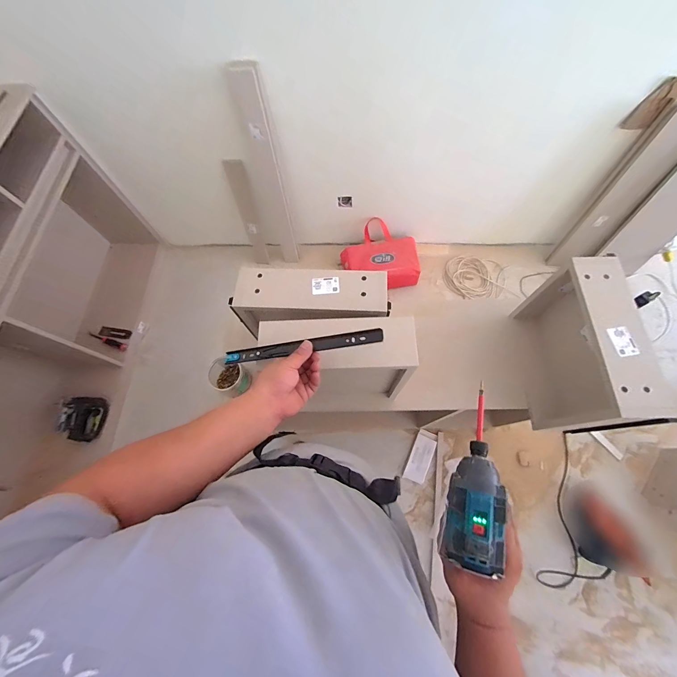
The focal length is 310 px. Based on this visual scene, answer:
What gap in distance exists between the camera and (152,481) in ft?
1.202

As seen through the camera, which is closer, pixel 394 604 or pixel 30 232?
pixel 394 604

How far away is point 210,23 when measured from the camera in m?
1.331

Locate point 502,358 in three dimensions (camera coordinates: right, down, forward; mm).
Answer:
(517, 63, 967)

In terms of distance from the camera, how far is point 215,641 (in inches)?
7.51

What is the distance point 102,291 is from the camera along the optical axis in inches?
67.15

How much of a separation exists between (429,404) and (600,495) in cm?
99.9

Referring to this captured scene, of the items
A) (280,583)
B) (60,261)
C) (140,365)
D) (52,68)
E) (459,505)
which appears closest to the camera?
(280,583)

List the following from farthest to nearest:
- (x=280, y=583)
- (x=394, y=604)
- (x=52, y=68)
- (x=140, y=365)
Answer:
(x=140, y=365)
(x=52, y=68)
(x=394, y=604)
(x=280, y=583)

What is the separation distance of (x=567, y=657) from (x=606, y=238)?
187.6cm

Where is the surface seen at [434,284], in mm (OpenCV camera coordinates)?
(550, -310, 1749)

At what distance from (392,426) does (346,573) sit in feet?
3.823

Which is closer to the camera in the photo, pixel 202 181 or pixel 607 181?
pixel 607 181

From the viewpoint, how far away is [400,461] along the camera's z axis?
4.559 ft

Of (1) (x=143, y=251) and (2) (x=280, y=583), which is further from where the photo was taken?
(1) (x=143, y=251)

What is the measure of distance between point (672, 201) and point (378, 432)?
171.6cm

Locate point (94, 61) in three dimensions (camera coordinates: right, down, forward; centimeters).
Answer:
(-92.7, -105.1, 116.1)

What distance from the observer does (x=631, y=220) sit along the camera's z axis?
149.9cm

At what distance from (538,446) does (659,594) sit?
0.685 m

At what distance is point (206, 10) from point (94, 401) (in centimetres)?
185.4

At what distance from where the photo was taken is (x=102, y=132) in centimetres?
136.1

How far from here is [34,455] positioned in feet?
4.631

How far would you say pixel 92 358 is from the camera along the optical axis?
1.559 m
